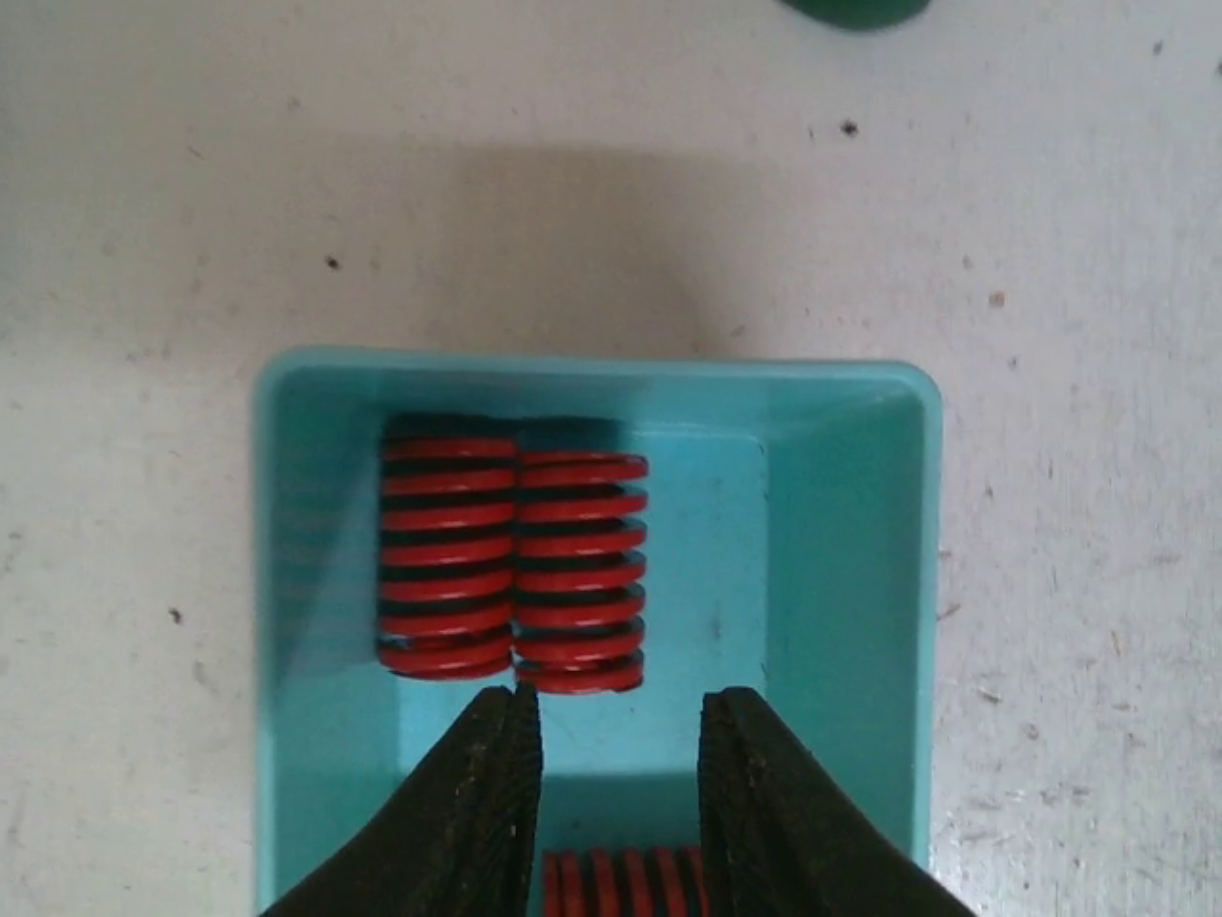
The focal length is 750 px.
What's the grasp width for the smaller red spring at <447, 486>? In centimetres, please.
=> 2.7 centimetres.
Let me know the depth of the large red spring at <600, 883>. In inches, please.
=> 6.6 inches.
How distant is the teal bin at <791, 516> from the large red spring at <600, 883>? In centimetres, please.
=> 9.4 centimetres.
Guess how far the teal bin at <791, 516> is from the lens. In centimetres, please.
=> 17.2 centimetres.
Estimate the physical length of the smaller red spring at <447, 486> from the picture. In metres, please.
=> 0.050 metres.
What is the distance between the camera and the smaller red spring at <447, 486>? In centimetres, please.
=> 15.1 centimetres.
